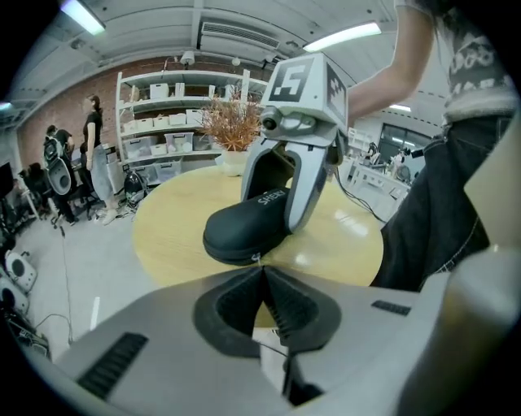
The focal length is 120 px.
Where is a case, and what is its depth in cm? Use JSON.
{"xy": [240, 231], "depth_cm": 11.1}
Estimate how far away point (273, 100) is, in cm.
11.2
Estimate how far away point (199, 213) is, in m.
0.203
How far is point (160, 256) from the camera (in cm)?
11.6
